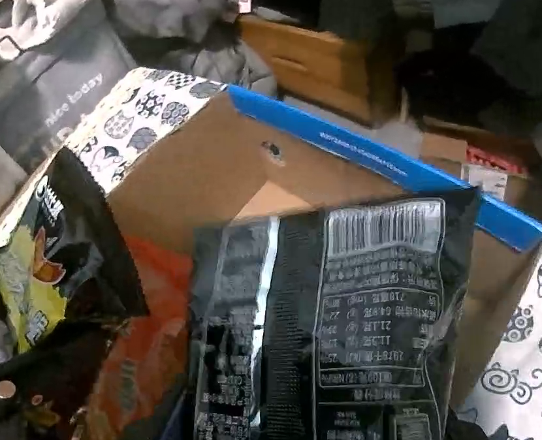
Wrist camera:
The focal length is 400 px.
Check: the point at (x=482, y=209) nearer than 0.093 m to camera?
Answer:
nope
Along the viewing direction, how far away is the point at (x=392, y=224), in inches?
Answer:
Around 3.5 in.
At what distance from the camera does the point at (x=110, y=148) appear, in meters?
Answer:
0.454 m.
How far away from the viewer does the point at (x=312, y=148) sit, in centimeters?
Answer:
I'd say 26.3 cm.
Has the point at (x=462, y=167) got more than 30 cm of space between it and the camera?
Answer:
yep
